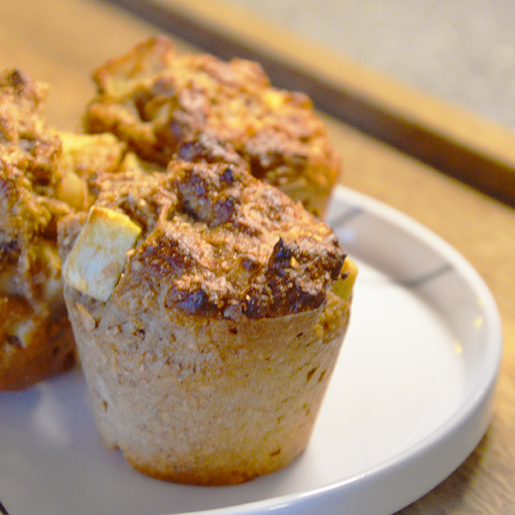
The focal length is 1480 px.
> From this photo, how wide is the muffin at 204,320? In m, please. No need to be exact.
Roughly 0.07 m.
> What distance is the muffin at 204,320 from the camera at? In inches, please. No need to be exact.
Roughly 12 in.
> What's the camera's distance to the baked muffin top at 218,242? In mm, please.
Roughly 312 mm.
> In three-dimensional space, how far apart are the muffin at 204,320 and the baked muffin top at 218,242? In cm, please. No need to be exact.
Roughly 2 cm.
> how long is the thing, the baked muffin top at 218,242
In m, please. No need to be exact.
Roughly 0.06 m.
